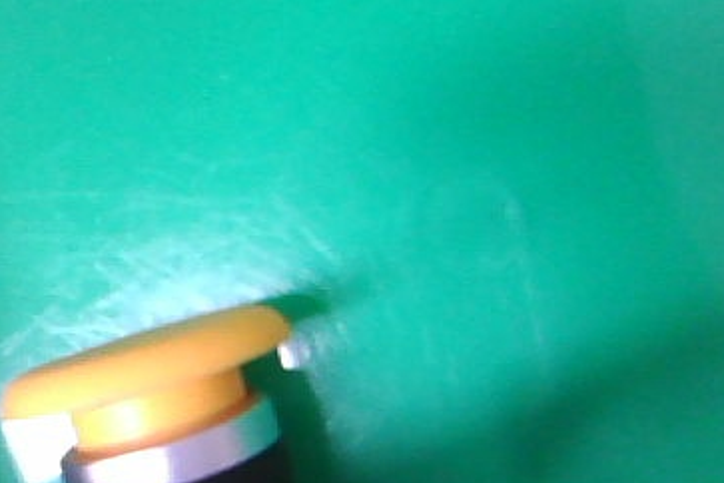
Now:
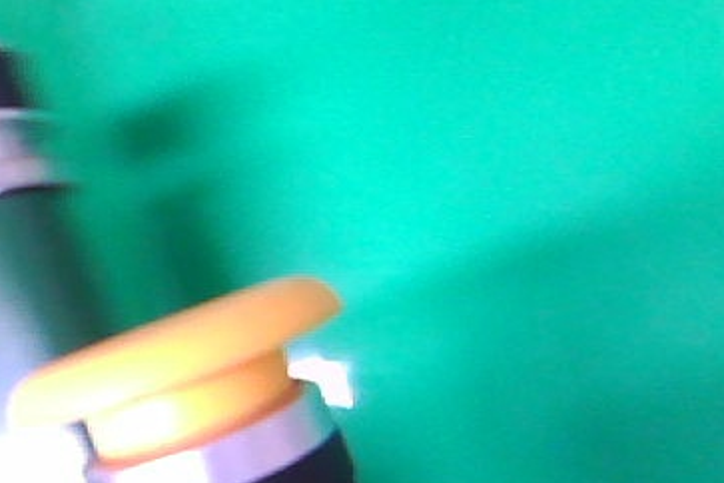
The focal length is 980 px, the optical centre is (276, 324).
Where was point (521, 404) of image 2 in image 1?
hidden
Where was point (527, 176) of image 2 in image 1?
[176, 66]
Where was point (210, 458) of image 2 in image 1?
moved
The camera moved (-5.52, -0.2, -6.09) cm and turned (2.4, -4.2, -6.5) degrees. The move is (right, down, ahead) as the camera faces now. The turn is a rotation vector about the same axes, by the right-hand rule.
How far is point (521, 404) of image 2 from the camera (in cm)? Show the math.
Same point in image 1: hidden, so can't triangulate
Estimated depth ≈ 21.5 cm
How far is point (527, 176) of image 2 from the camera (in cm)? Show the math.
Same point in image 1: (176, 66)
Lens distortion: small
Without the rotation = (176, 66) rotated by (-2.4, 4.2, 6.5) degrees = (276, 105)
Parallax in x = 276 − 527 = -251 px
Pixels from centre = 276 − 276 = 0 px
Depth = (focal length × move right − pixels from centre × move ahead) ÷ parallax = (980 × (-5.52) − 0 × (-6.09)) ÷ (-251) = (-5409.6 − 0) ÷ (-251) = -5409.6 ÷ (-251) = 21.6 cm
